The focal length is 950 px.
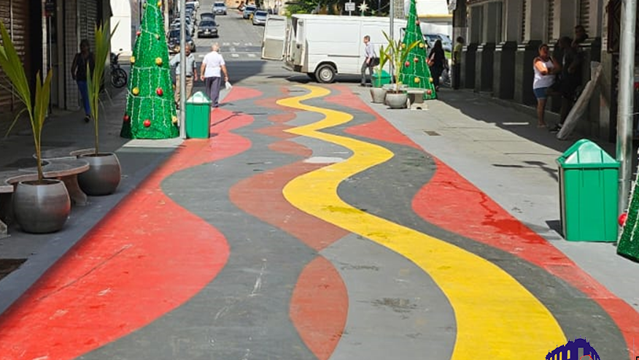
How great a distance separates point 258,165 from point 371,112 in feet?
34.6

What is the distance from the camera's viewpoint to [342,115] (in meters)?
24.1

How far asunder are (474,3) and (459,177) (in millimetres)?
20757

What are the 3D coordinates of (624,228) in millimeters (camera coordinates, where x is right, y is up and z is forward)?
(2740, -438, 8677)

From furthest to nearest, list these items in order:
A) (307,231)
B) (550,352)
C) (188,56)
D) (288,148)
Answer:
1. (188,56)
2. (288,148)
3. (307,231)
4. (550,352)

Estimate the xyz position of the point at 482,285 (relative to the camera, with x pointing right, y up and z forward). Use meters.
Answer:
(1.31, -0.84, 7.73)

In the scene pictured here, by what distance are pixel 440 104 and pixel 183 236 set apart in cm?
1957

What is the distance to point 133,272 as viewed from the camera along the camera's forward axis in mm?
7942

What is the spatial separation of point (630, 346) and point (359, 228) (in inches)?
164

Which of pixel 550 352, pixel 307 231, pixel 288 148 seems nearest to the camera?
pixel 550 352

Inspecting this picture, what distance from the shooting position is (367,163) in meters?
15.1

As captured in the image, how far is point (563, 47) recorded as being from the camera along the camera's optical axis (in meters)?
19.4

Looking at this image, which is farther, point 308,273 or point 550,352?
point 308,273

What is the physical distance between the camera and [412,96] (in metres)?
26.0

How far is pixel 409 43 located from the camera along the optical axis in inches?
1143

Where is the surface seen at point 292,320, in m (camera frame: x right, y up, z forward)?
(-0.18, -0.97, 6.56)

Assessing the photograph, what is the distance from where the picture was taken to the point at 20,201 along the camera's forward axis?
922cm

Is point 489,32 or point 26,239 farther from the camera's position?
point 489,32

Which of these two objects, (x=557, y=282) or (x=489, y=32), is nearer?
(x=557, y=282)

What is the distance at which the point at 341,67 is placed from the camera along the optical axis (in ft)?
122

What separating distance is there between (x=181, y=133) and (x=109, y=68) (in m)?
15.6

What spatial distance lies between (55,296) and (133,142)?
10641mm

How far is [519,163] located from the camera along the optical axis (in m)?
15.1
